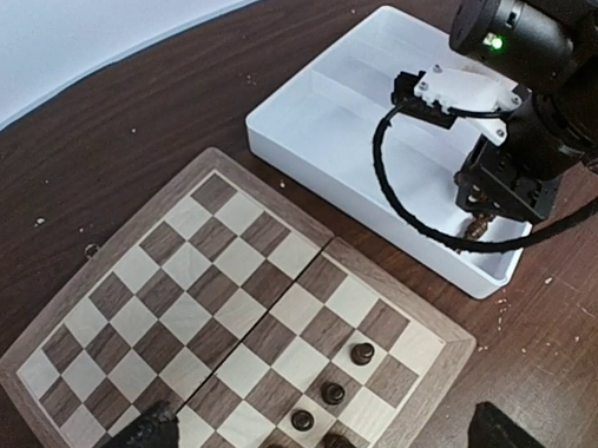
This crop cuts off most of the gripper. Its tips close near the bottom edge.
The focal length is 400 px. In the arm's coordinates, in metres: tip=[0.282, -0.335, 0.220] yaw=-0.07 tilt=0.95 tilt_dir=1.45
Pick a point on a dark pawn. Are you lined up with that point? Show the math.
Dark pawn: pixel (363, 351)
Going straight down, the gripper lands at: (308, 427)
Error right in the picture ≈ 0.038 m
Error up in the picture ≈ 0.055 m
Picture right, in the arm's axes = (cos(yaw), sin(yaw)) = (cos(-0.07), sin(-0.07)) = (0.998, -0.070)
Picture up, in the arm's axes = (-sin(yaw), cos(yaw)) = (0.070, 0.998)
Move = error right × picture right + error up × picture up = 0.038 × (0.998, -0.070) + 0.055 × (0.070, 0.998) = (0.042, 0.052) m
Goal = tip + move = (0.282, -0.335) + (0.042, 0.052) = (0.324, -0.283) m
Distance to move = √(0.042² + 0.052²) = 0.067 m
Lined up (within 0.02 m)? 0.067 ≥ 0.02, so no
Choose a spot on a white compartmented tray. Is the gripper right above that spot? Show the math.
White compartmented tray: pixel (311, 130)
Going straight down, the gripper lands at: (308, 427)
Error right in the picture ≈ -0.001 m
Error up in the picture ≈ 0.277 m
Picture right, in the arm's axes = (cos(yaw), sin(yaw)) = (cos(-0.07), sin(-0.07)) = (0.998, -0.070)
Picture up, in the arm's axes = (-sin(yaw), cos(yaw)) = (0.070, 0.998)
Move = error right × picture right + error up × picture up = -0.001 × (0.998, -0.070) + 0.277 × (0.070, 0.998) = (0.018, 0.277) m
Goal = tip + move = (0.282, -0.335) + (0.018, 0.277) = (0.300, -0.058) m
Distance to move = √(0.018² + 0.277²) = 0.278 m
Lined up (within 0.02 m)? 0.278 ≥ 0.02, so no
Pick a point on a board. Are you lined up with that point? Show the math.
Board: pixel (222, 304)
Going straight down, the gripper lands at: (308, 427)
Error right in the picture ≈ -0.066 m
Error up in the picture ≈ 0.088 m
Picture right, in the arm's axes = (cos(yaw), sin(yaw)) = (cos(-0.07), sin(-0.07)) = (0.998, -0.070)
Picture up, in the arm's axes = (-sin(yaw), cos(yaw)) = (0.070, 0.998)
Move = error right × picture right + error up × picture up = -0.066 × (0.998, -0.070) + 0.088 × (0.070, 0.998) = (-0.060, 0.092) m
Goal = tip + move = (0.282, -0.335) + (-0.060, 0.092) = (0.222, -0.243) m
Distance to move = √((-0.060)² + 0.092²) = 0.110 m
Lined up (within 0.02 m)? 0.110 ≥ 0.02, so no
